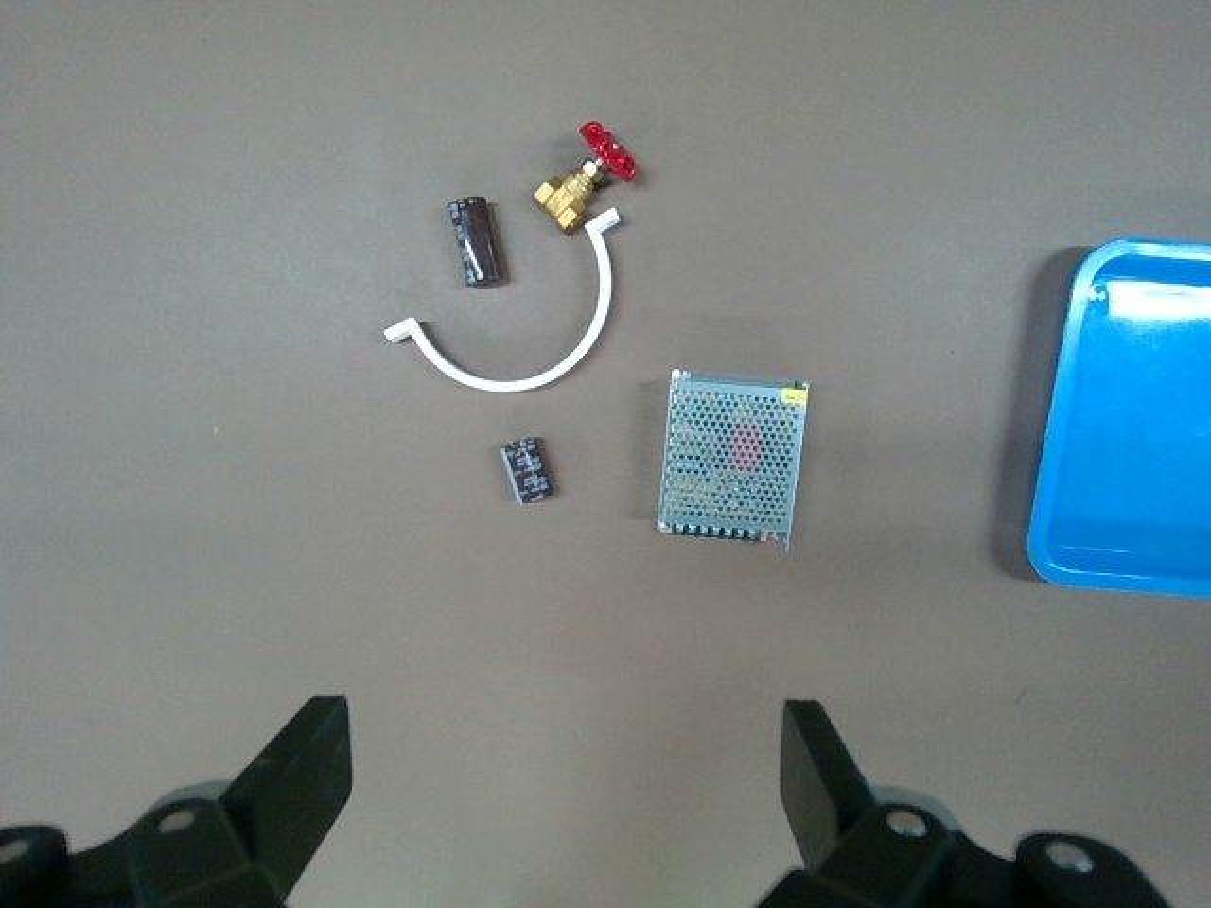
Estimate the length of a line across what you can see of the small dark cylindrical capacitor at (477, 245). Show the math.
True span ≈ 6.6 cm
Endpoints: (466, 197), (487, 287)
Apparent span = √((487 - 466)² + (287 - 197)²) = 92 px
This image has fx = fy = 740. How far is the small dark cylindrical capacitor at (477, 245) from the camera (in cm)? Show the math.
Depth = focal length × true span / apparent span = 740 × 6.6 / 92 = 53.1 cm
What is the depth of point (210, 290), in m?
0.576
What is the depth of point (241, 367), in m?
0.585
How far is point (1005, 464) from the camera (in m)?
0.585
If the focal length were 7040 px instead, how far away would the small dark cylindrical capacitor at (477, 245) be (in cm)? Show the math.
Depth = focal length × true span / apparent span = 7040 × 6.6 / 92 = 505.0 cm
